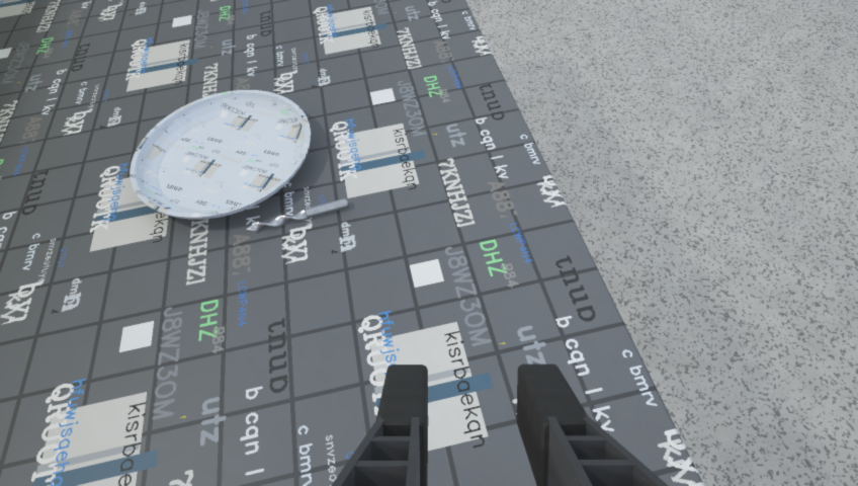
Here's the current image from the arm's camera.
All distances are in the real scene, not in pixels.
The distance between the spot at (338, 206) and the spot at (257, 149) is 10.5 cm.
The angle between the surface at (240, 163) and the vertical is 90°.
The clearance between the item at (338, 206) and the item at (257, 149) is 1.2 cm.
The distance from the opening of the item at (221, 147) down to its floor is 1.3 cm.
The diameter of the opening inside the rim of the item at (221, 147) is 14.2 cm.
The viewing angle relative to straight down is 36°.
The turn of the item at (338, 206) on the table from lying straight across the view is 16°.
